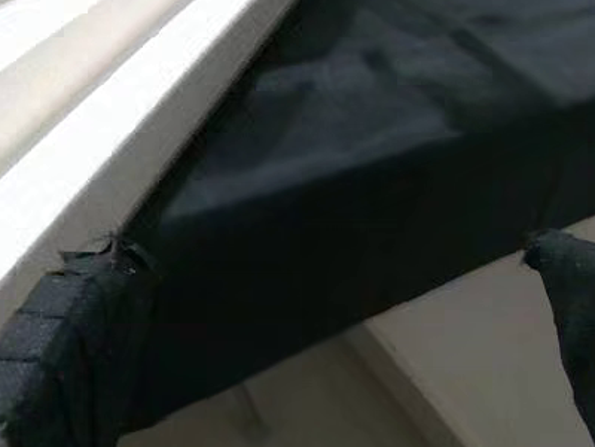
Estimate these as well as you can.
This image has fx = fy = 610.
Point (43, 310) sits 0.076 metres from the camera.
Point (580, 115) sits 0.307 metres from the camera.
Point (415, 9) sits 0.338 metres from the camera.
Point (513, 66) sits 0.316 metres from the camera.
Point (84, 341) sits 0.075 metres from the camera.
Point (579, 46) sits 0.348 metres from the camera.
